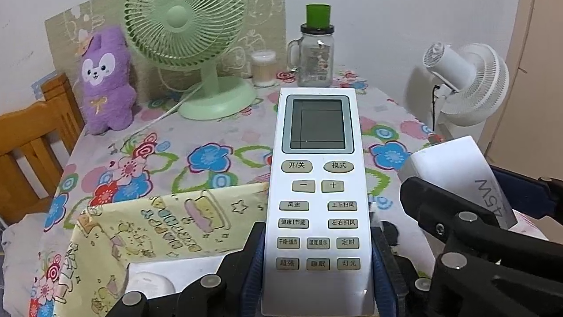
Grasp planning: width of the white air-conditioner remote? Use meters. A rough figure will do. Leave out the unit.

0.04

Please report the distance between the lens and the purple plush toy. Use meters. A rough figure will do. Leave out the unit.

0.42

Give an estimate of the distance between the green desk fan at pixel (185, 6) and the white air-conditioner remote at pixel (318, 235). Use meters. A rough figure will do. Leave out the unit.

0.38

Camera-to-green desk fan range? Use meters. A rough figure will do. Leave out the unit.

0.32

